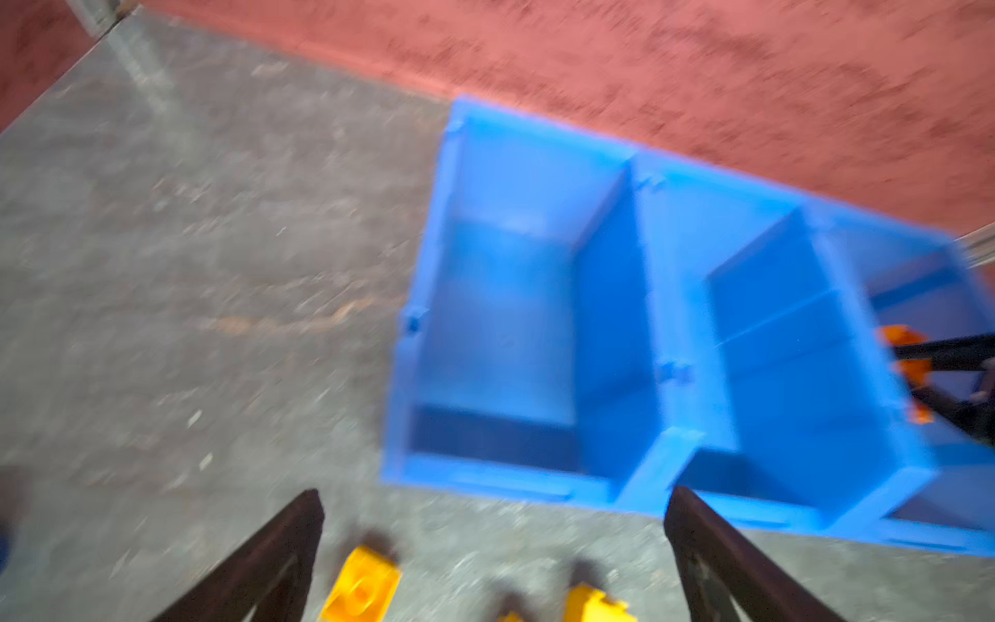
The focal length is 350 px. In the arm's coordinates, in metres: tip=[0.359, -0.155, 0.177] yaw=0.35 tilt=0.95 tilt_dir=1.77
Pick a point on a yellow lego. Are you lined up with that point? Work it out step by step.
Yellow lego: pixel (368, 581)
Going straight down, the gripper lands at: (439, 503)
Error right in the image ≈ -0.042 m
Error up in the image ≈ -0.038 m
Image right, in the arm's axes = (cos(yaw), sin(yaw)) = (cos(0.35), sin(0.35)) = (0.939, 0.343)
Image up, in the arm's axes = (-sin(yaw), cos(yaw)) = (-0.343, 0.939)
Move = error right × image right + error up × image up = -0.042 × (0.939, 0.343) + (-0.038) × (-0.343, 0.939) = (-0.026, -0.050) m
Goal = tip + move = (0.359, -0.155) + (-0.026, -0.050) = (0.333, -0.205) m
Length of the move = √((-0.026)² + (-0.050)²) = 0.056 m
Lined up (within 0.02 m)? 0.056 ≥ 0.02, so no
